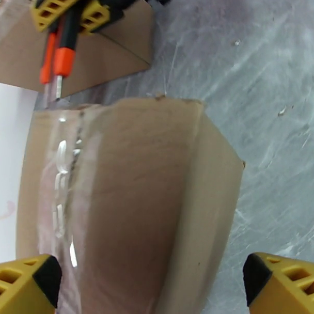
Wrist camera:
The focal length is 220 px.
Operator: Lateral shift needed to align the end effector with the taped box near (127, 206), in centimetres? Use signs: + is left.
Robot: +1.3
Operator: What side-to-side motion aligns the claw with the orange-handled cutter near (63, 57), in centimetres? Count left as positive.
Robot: +6.5
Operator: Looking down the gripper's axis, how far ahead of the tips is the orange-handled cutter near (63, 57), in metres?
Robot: 0.091
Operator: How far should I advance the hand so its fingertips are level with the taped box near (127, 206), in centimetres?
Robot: 1.5
